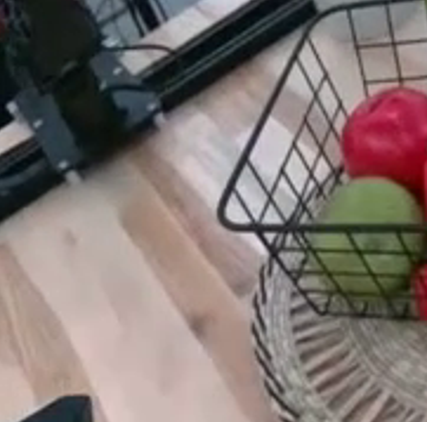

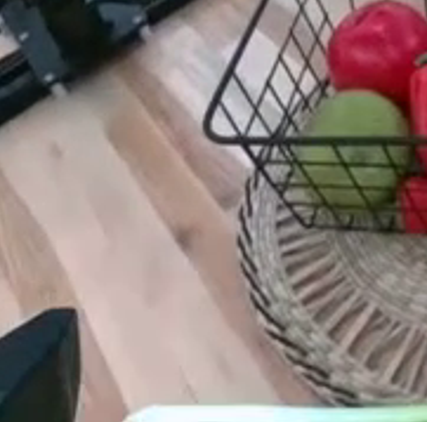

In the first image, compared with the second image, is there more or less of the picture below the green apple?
less
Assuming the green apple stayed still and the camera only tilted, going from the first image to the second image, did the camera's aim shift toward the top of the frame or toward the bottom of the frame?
toward the bottom of the frame
